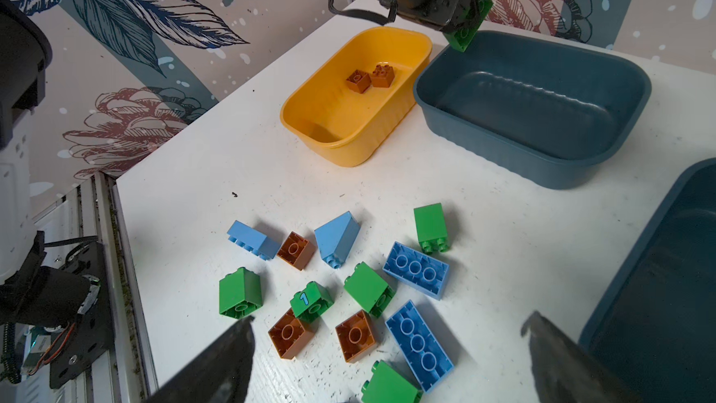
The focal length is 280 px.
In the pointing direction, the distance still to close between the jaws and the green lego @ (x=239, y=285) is 0.169 m.
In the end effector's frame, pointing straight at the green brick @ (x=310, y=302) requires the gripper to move down.
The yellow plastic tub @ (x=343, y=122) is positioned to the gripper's left.
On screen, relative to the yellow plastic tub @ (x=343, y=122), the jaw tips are lower.
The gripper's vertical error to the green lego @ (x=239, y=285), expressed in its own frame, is 0.165 m down.
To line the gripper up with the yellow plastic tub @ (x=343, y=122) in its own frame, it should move 0.079 m left and 0.054 m down.
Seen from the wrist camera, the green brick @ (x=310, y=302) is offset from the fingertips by 0.082 m left.
